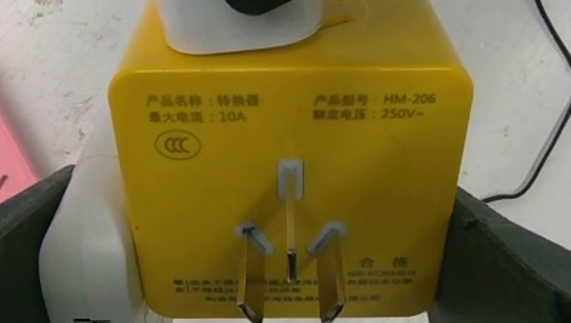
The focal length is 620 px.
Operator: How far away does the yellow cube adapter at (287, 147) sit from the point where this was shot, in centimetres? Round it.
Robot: 10 centimetres
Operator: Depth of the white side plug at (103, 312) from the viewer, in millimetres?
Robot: 115 millimetres
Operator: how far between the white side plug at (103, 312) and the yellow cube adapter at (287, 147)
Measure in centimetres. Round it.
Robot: 5 centimetres
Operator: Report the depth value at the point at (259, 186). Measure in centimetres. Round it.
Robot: 10 centimetres
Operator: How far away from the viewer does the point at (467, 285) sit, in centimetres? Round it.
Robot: 11 centimetres
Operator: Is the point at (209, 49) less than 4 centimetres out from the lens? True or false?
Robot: false
